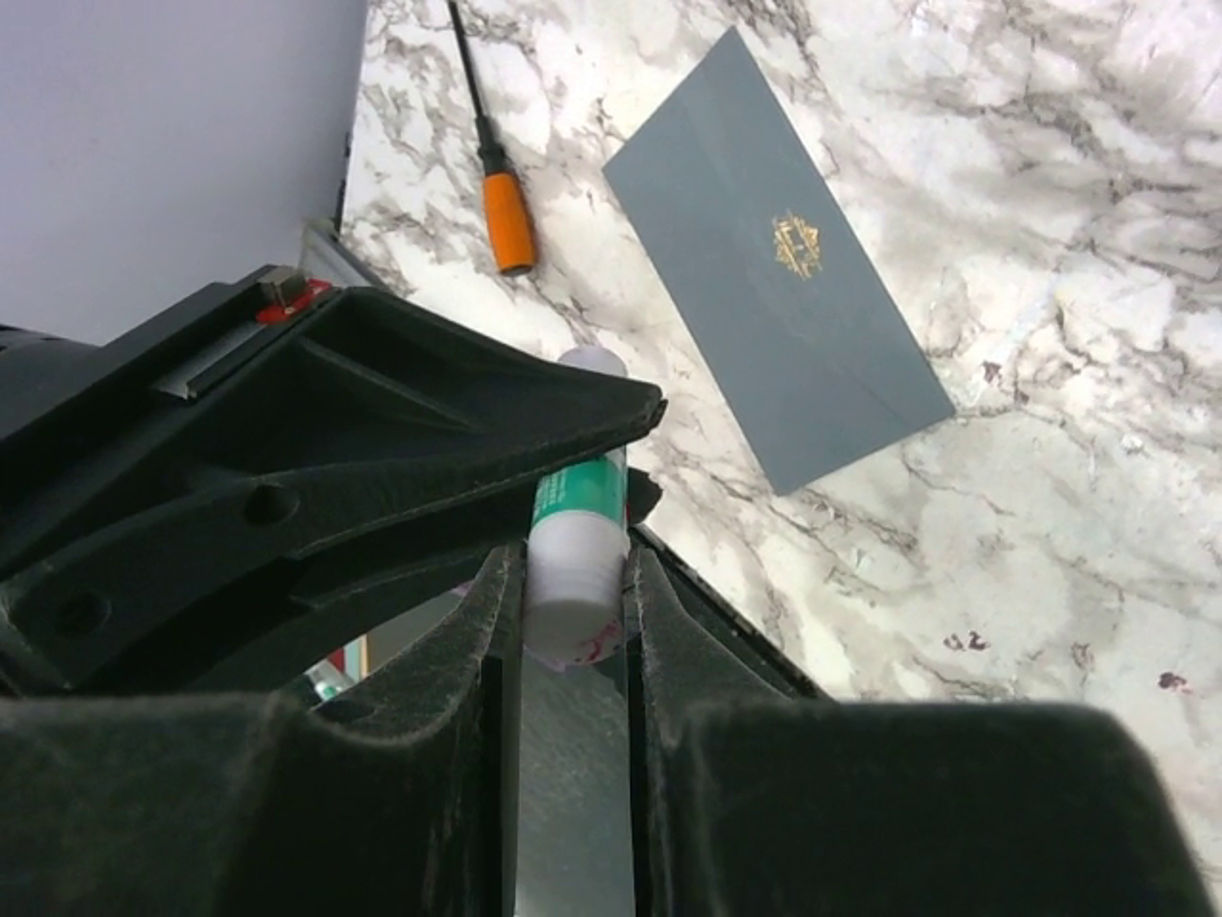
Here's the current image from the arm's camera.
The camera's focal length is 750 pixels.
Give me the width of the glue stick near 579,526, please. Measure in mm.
Around 18 mm across.
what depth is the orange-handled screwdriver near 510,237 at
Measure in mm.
Estimated at 487 mm.
